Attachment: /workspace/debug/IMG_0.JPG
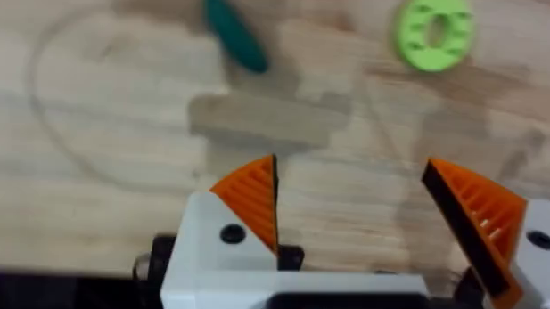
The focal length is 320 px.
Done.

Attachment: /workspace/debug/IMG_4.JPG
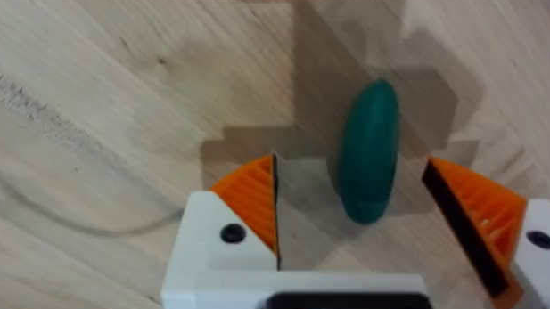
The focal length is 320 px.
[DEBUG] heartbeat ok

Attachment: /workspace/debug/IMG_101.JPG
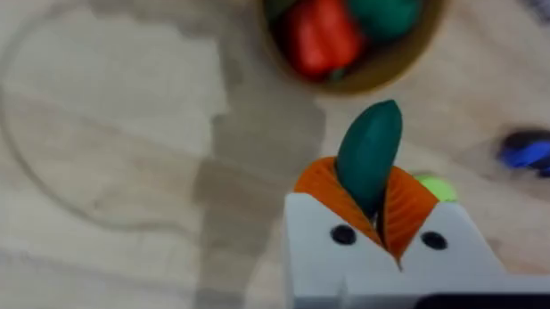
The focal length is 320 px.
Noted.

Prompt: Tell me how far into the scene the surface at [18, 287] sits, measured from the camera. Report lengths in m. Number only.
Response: 0.314

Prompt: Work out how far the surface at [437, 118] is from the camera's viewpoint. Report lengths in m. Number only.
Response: 0.375

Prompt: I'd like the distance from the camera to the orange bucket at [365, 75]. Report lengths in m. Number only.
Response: 0.267

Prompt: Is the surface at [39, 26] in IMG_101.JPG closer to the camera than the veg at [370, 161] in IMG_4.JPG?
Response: No

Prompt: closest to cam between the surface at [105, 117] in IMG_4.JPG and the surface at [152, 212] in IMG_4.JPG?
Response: surface at [105, 117] in IMG_4.JPG

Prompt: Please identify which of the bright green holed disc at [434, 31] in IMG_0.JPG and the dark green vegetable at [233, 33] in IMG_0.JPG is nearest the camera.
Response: dark green vegetable

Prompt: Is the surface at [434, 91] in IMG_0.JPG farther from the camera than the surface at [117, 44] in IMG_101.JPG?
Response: Yes

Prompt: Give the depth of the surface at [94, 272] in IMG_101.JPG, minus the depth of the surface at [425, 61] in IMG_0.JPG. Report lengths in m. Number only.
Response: -0.055

